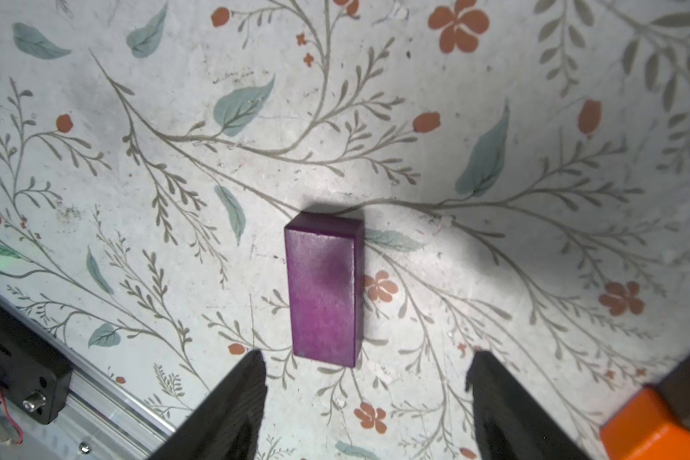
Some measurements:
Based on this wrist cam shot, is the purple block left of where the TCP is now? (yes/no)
yes

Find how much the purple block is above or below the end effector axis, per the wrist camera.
Jog 3 millimeters up.

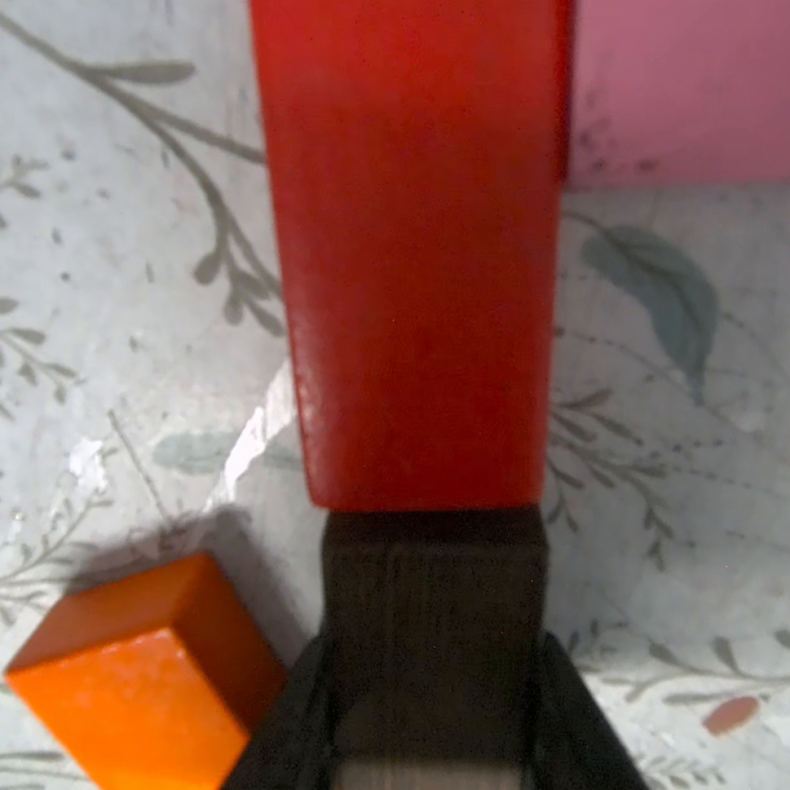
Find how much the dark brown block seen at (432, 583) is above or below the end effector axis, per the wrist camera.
Jog 32 millimeters up.

